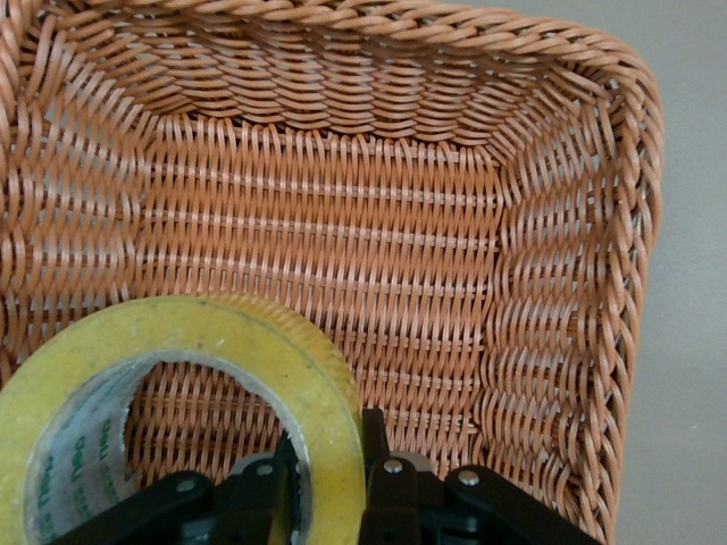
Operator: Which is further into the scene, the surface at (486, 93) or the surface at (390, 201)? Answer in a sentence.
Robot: In terms of distance to the camera, between the surface at (486, 93) and the surface at (390, 201) the larger belongs to the surface at (390, 201).
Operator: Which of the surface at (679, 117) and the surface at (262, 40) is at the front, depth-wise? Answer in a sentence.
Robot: From the camera's viewpoint, the closer of the surface at (679, 117) and the surface at (262, 40) is the surface at (262, 40).
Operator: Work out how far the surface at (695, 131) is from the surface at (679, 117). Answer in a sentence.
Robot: Measured in 3D, the distance from the surface at (695, 131) to the surface at (679, 117) is 11 mm.
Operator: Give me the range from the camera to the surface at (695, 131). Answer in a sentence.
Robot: Along the camera's viewing axis, the surface at (695, 131) is 231 mm out.
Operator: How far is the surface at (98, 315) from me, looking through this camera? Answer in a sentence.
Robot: Looking through the camera, the surface at (98, 315) is about 120 mm away.
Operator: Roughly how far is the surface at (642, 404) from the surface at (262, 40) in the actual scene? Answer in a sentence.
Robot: The straight-line distance between the surface at (642, 404) and the surface at (262, 40) is 250 mm.
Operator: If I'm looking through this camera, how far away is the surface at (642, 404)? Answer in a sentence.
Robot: From where the picture was taken, the surface at (642, 404) is about 226 mm away.
